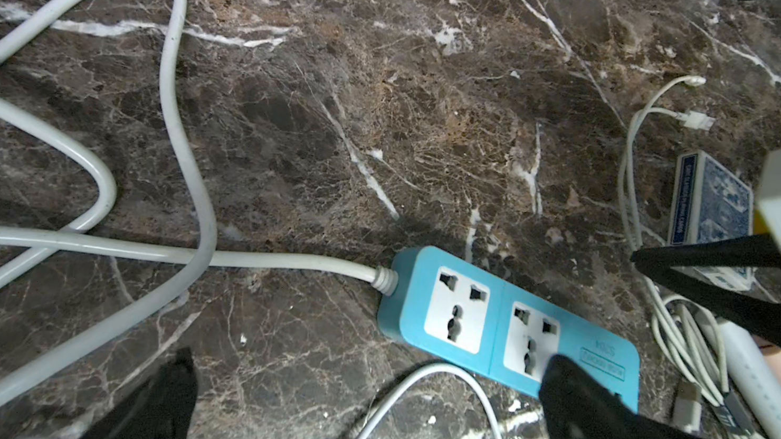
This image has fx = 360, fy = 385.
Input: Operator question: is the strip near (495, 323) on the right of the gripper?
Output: Yes.
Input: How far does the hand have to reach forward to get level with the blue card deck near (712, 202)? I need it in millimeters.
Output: About 188 mm.
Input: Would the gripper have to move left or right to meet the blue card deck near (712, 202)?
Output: Right.
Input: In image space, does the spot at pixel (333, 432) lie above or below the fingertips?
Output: Below.
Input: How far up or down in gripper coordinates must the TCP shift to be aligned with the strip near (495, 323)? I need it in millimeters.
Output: Down 69 mm.
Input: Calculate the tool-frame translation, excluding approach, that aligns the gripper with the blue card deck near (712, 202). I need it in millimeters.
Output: Right 291 mm, then down 67 mm.
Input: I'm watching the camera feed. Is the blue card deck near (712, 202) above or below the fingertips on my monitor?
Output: Above.
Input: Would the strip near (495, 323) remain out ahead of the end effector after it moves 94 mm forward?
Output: No.
